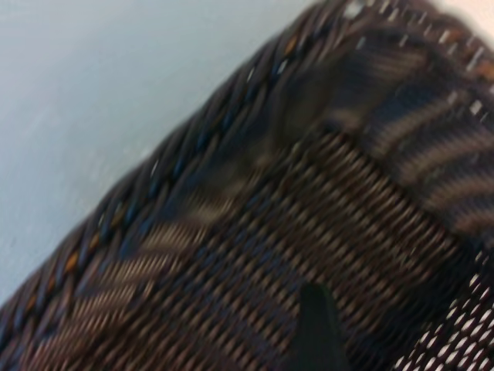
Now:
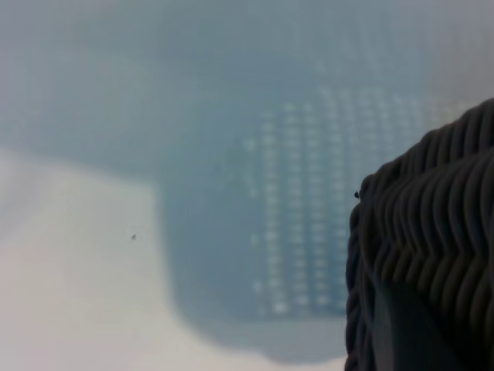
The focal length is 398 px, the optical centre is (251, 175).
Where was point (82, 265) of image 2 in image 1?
out of view
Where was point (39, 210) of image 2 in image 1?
out of view
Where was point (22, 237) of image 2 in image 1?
out of view
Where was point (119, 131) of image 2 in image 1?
out of view
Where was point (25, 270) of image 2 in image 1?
out of view
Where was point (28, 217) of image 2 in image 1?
out of view
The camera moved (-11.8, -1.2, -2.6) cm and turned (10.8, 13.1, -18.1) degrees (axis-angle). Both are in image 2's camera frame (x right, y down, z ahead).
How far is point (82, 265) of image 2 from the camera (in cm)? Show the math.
Same point in image 1: out of view, so can't triangulate
Depth by eye ~ 17.9 cm
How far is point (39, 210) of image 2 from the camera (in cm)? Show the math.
Same point in image 1: out of view, so can't triangulate
Depth by eye ~ 17.4 cm
